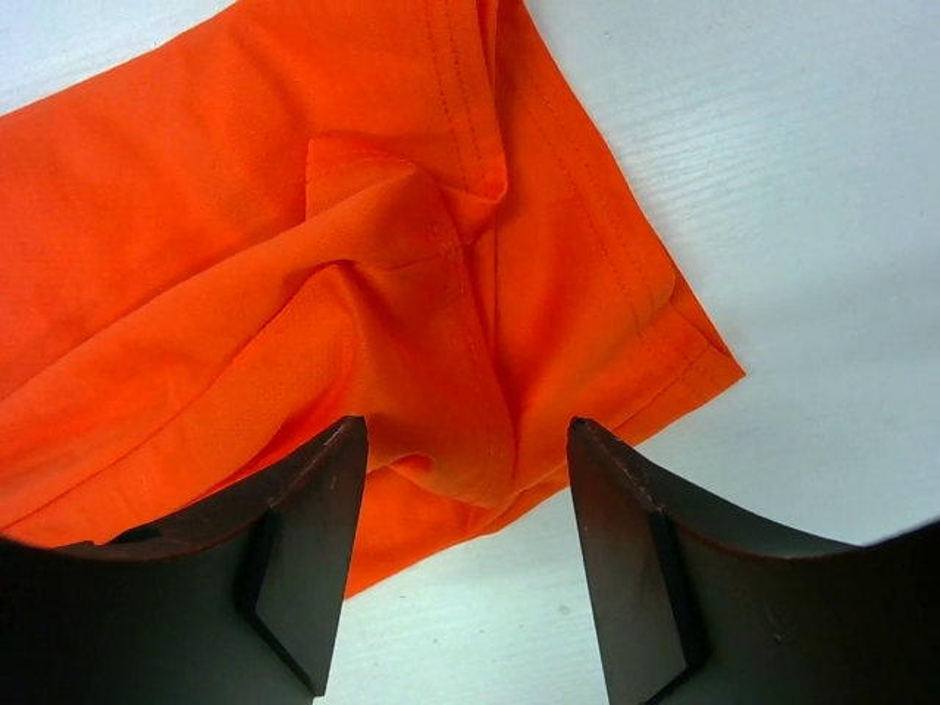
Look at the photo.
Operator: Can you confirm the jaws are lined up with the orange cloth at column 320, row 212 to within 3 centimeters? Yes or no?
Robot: No
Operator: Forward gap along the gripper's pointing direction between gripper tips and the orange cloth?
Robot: Approximately 7.7 centimeters
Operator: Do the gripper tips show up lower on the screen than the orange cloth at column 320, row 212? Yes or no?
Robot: Yes
